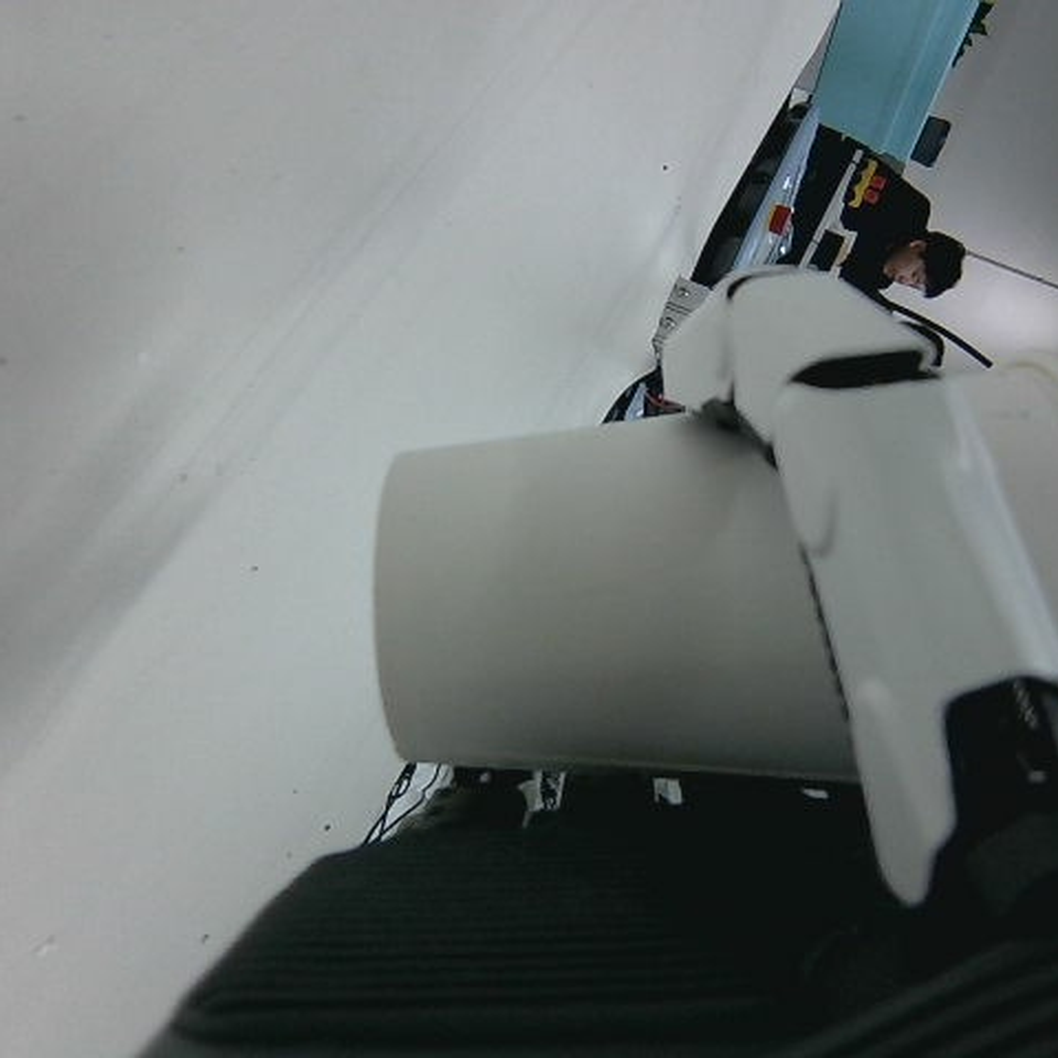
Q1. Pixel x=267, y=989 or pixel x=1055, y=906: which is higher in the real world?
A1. Pixel x=1055, y=906

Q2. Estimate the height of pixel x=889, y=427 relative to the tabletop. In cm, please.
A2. ~15.6cm

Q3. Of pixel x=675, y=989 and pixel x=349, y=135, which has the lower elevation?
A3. Pixel x=349, y=135

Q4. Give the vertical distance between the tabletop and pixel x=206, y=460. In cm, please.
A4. ~0.0cm

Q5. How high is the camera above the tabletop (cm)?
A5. ~15.1cm

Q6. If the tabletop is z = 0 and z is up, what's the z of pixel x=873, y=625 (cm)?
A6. ~16.1cm

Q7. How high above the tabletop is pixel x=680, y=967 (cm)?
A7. ~15.8cm

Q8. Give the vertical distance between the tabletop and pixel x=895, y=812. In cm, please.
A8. ~16.9cm

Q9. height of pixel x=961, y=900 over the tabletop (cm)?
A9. ~17.5cm

